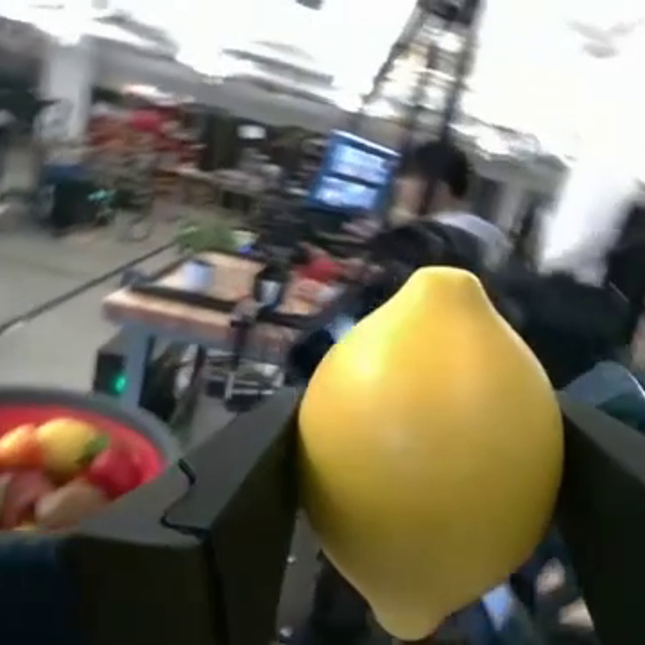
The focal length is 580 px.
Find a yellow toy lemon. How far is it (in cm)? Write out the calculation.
Location: (430, 432)
Edge pixels: (343, 339), (515, 568)
Size in the image = √((515 - 343)² + (568 - 339)²) = 286 px
Physical size ≈ 4.4 cm
Depth = focal length · physical size / size in the image = 580 · 4.4 / 286 = 8.9 cm
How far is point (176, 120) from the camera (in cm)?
527.0
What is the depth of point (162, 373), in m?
2.095
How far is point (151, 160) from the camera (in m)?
5.384
